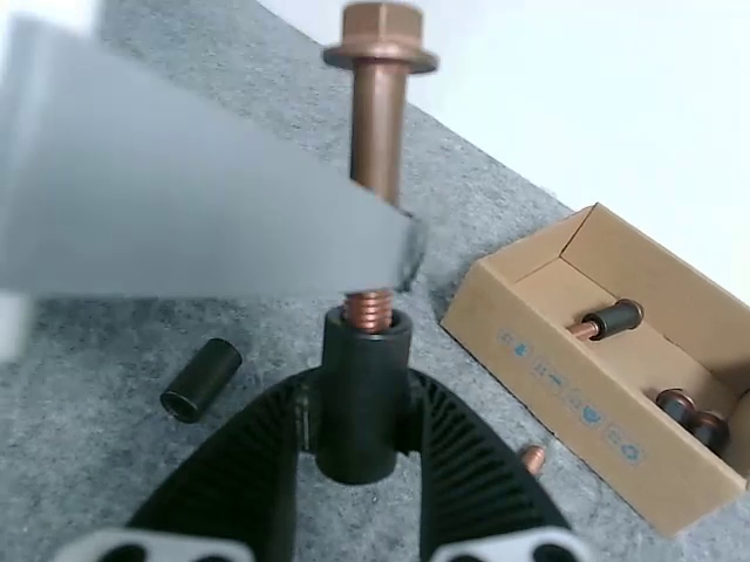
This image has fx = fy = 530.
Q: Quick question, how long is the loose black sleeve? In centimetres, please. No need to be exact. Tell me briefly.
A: Roughly 4 cm.
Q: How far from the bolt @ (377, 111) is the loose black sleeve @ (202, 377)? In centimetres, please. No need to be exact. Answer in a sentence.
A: It's about 16 cm.
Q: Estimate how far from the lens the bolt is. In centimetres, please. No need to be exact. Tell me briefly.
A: Close to 9 cm.
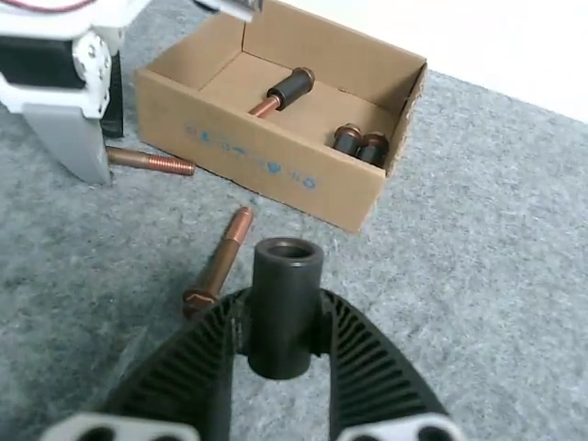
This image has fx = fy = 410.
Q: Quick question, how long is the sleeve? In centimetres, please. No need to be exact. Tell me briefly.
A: Roughly 4 cm.
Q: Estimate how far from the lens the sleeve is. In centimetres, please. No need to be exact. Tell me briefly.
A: Close to 11 cm.
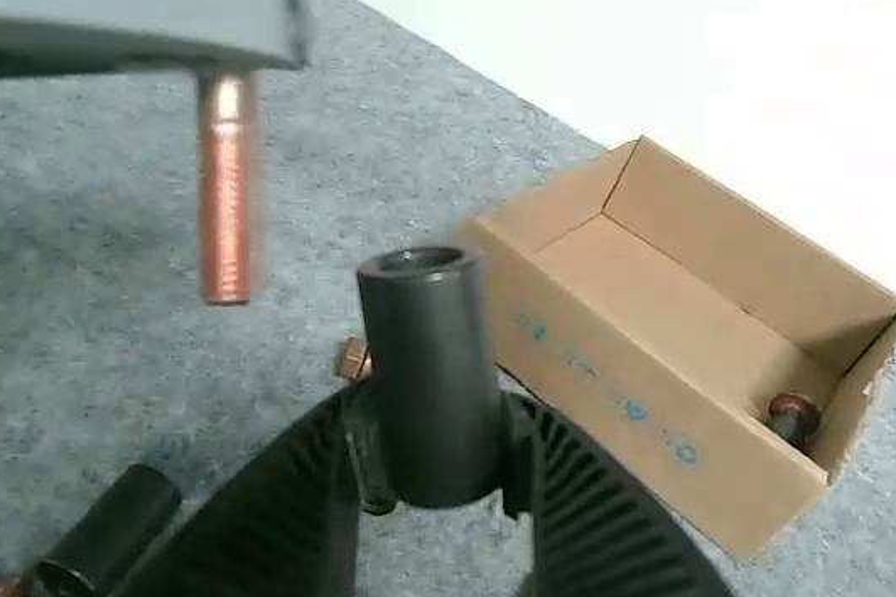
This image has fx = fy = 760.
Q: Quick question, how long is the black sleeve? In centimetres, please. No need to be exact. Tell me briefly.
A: Roughly 4 cm.
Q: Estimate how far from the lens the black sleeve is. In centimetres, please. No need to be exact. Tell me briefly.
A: Close to 10 cm.
